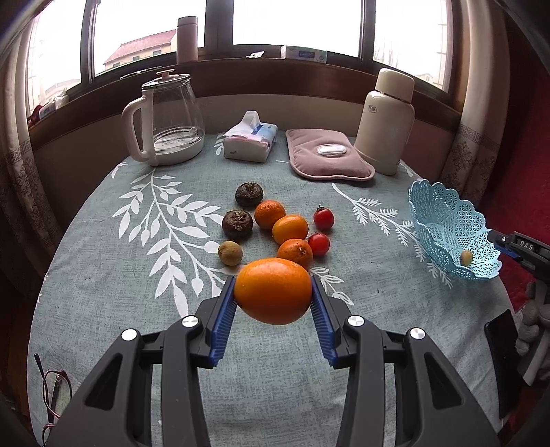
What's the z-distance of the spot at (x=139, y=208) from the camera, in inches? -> Around 11 in.
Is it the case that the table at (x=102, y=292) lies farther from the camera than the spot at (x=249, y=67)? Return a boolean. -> False
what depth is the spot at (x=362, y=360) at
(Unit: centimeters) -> 5 cm from the camera.
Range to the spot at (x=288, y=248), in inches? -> 9 in or so.
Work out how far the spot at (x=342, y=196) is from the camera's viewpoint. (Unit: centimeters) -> Somewhere near 35 cm.
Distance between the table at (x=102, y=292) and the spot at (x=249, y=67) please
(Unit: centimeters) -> Roughly 61 cm.
